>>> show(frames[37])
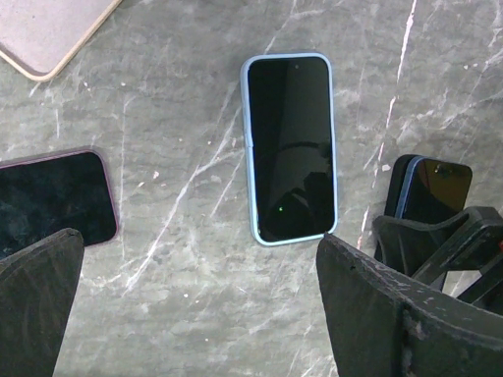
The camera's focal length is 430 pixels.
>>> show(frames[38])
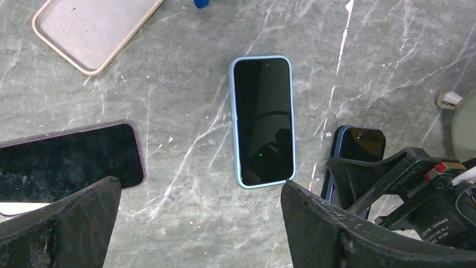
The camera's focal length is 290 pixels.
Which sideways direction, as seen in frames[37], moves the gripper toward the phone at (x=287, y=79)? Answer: Right
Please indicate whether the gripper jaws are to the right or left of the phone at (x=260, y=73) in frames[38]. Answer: Left
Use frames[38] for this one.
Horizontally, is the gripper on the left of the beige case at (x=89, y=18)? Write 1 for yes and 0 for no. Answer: 0
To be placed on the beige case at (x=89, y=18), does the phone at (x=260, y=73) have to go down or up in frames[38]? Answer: Up
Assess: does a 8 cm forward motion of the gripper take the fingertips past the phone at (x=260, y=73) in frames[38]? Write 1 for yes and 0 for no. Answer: 0
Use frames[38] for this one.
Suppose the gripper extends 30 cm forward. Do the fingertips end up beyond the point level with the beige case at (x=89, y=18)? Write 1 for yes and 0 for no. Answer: 1
